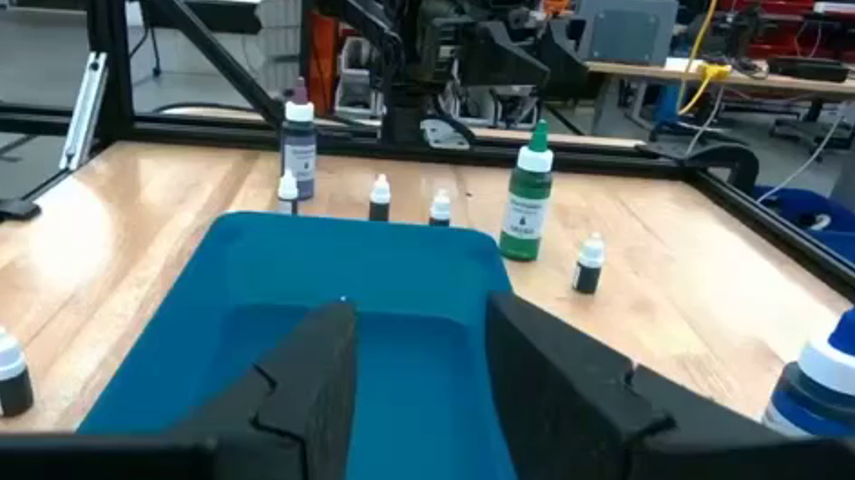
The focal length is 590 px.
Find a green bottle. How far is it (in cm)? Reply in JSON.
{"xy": [529, 192], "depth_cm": 49.2}
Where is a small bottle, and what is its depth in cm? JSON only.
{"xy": [823, 401], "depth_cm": 24.7}
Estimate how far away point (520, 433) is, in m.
0.09
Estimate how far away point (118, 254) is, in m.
0.47
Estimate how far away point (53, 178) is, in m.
0.65
